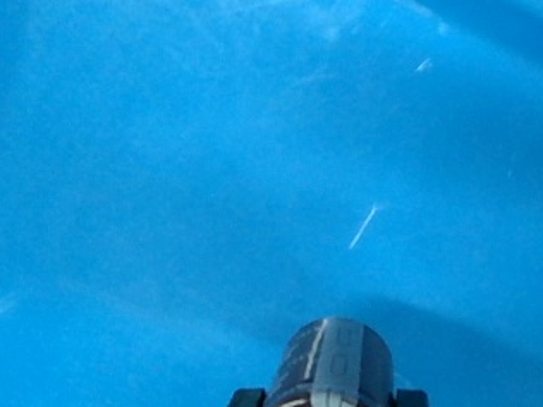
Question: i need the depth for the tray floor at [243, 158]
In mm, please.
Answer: Roughly 199 mm.

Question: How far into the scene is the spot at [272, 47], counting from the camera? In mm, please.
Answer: Estimated at 188 mm.

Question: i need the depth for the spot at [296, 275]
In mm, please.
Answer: I'd say 204 mm.

